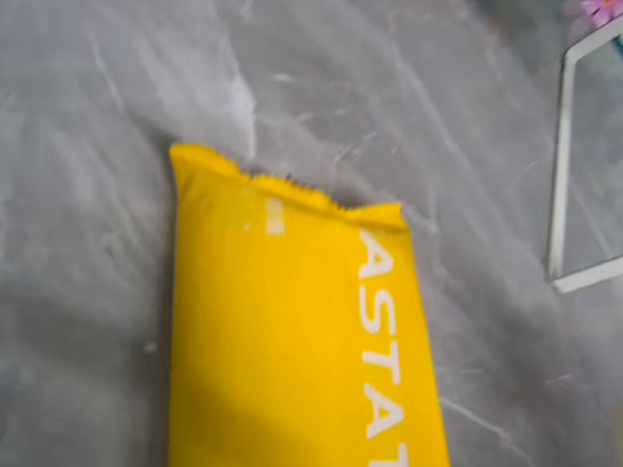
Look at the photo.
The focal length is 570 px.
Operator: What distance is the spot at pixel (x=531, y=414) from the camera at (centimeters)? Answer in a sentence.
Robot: The distance from the camera to the spot at pixel (x=531, y=414) is 26.2 cm.
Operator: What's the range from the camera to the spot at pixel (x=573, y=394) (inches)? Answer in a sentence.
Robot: The spot at pixel (x=573, y=394) lies at roughly 11.5 in from the camera.
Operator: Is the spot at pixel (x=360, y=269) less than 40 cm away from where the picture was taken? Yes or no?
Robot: Yes.
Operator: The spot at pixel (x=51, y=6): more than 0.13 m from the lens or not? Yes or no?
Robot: Yes.
